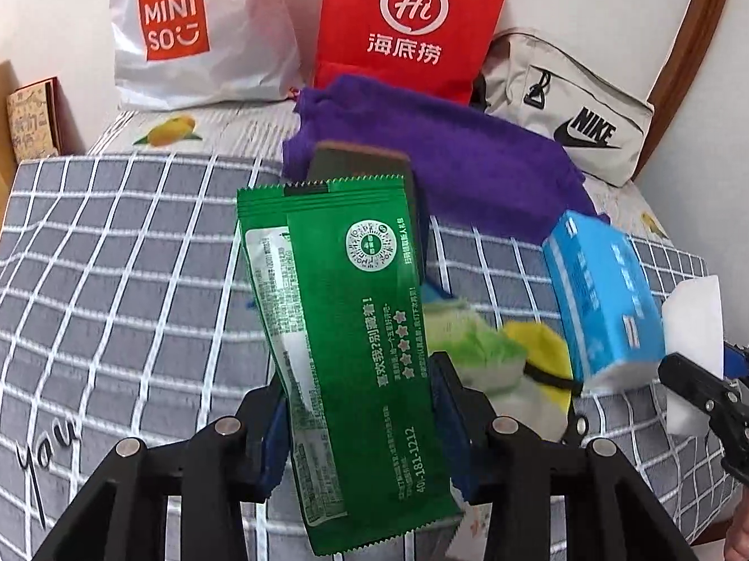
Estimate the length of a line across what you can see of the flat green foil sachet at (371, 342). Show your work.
Real size ≈ 4.6 cm
Edge pixels: (274, 360), (425, 333)
Apparent size = sqrt((425 - 274)^2 + (360 - 333)^2) = 153 px
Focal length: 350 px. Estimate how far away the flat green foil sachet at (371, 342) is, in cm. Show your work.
Depth = focal length * real size / apparent size = 350 * 4.6 / 153 = 10.5 cm
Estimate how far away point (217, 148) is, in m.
0.324
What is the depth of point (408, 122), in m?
0.416
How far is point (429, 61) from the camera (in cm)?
39.3
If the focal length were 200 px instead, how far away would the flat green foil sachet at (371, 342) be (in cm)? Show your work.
Depth = focal length * real size / apparent size = 200 * 4.6 / 153 = 6.0 cm
